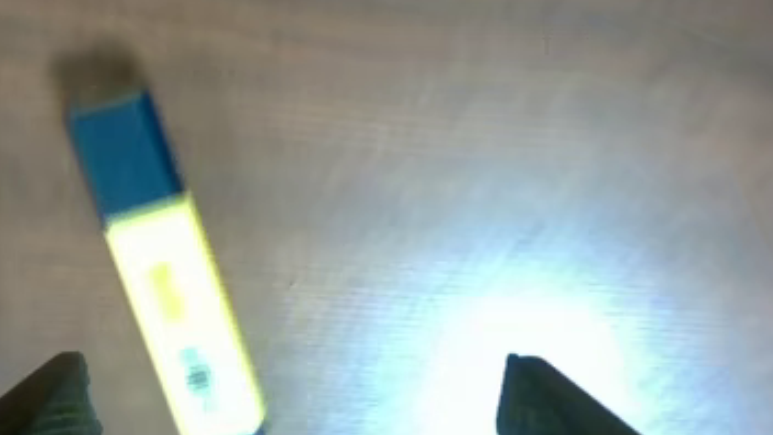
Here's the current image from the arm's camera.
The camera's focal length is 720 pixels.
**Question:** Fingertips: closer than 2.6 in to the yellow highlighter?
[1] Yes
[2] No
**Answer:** [2] No

